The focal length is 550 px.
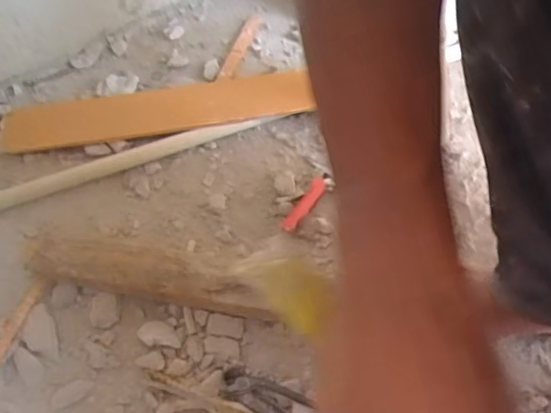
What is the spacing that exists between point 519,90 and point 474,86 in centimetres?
4.6

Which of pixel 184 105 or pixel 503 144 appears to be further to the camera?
pixel 184 105

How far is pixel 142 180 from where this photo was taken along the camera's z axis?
0.702m

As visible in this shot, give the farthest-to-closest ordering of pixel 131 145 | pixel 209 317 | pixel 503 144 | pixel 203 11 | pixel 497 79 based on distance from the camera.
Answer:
pixel 203 11 > pixel 131 145 > pixel 209 317 > pixel 503 144 > pixel 497 79

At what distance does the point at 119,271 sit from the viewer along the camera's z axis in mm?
581

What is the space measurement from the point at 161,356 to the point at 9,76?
47.4cm

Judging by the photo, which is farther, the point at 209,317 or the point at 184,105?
the point at 184,105

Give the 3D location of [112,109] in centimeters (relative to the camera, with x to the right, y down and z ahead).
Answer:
(-21.7, -12.9, 73.9)

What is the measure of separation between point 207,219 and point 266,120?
0.174 meters

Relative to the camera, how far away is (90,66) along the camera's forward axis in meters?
0.829

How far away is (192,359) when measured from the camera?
0.552 metres

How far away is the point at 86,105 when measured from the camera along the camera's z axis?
2.451ft

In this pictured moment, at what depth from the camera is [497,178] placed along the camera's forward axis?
0.454 metres

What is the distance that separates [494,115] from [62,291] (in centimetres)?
46.8

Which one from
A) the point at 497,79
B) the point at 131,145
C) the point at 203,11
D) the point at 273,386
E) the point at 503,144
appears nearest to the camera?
the point at 497,79

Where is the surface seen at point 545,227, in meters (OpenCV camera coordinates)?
(0.234, 0.018, 0.463)

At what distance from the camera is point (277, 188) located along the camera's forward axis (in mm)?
697

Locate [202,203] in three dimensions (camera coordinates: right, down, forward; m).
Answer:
(-0.090, -0.004, 0.685)

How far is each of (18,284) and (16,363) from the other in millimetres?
98

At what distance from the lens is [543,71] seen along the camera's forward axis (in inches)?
12.92

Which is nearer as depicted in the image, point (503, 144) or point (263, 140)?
point (503, 144)

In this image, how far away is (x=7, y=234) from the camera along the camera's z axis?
2.120 ft

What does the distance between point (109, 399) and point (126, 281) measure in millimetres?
116
